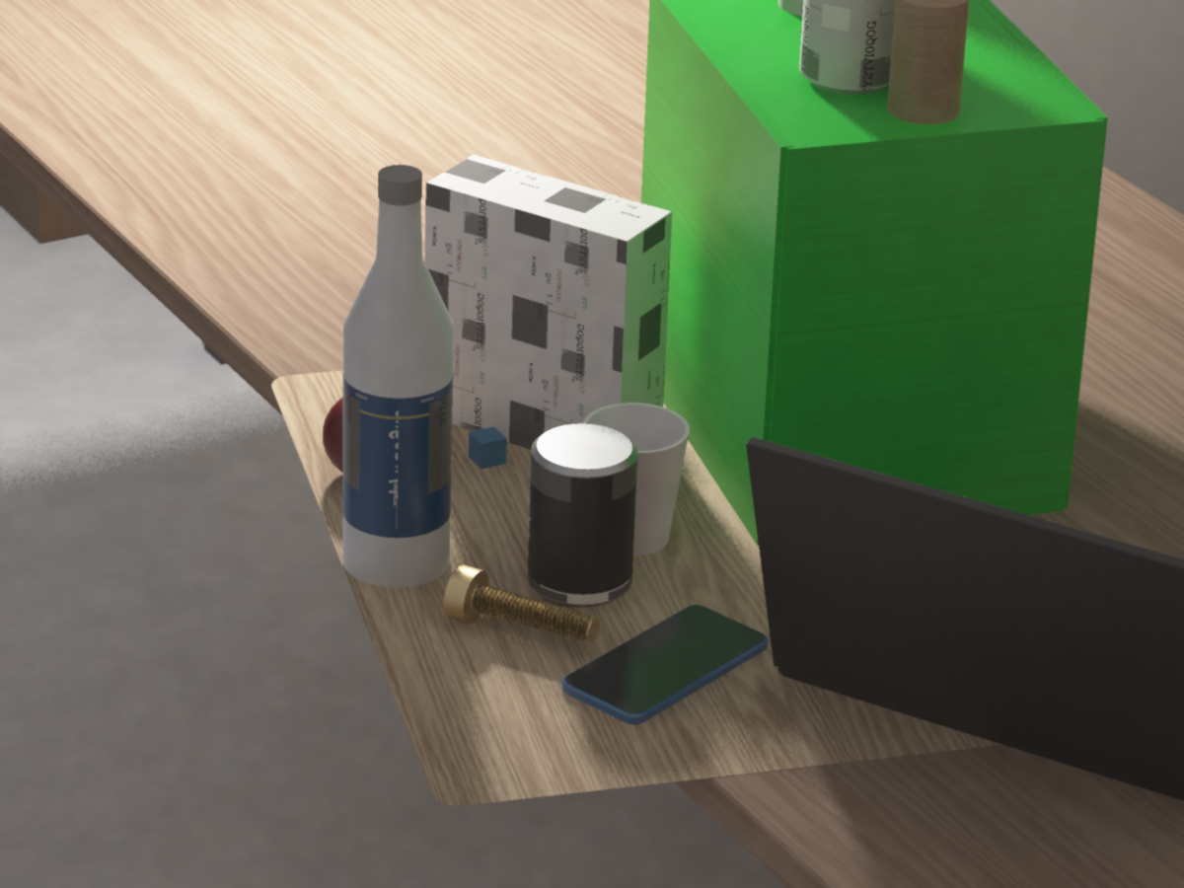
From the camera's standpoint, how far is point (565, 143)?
3.451m

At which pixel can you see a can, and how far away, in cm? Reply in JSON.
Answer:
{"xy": [582, 515], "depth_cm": 270.6}

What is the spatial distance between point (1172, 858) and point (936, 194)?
0.514m

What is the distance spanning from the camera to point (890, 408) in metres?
2.805

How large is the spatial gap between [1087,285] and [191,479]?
1949 mm

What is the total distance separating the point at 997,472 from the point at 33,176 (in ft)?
3.228

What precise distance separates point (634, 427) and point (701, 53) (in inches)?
10.78

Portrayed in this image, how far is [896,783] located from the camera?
2559 millimetres

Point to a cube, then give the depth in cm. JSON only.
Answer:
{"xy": [487, 447], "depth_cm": 291.2}

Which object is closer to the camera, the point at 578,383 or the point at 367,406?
the point at 367,406

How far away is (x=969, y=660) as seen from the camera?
256.2cm

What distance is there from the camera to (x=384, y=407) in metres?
2.694

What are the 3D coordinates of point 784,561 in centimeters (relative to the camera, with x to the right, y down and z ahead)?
(12.7, 7.8, 258.7)

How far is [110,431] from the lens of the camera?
183.69 inches

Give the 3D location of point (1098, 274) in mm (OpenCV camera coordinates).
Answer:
(419, -140, 3250)

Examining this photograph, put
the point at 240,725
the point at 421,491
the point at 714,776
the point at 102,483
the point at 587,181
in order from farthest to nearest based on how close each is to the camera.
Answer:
the point at 102,483 → the point at 240,725 → the point at 587,181 → the point at 421,491 → the point at 714,776

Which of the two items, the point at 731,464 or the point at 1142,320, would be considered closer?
the point at 731,464

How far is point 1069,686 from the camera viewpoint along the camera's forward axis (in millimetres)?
2530

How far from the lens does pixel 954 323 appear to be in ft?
9.143
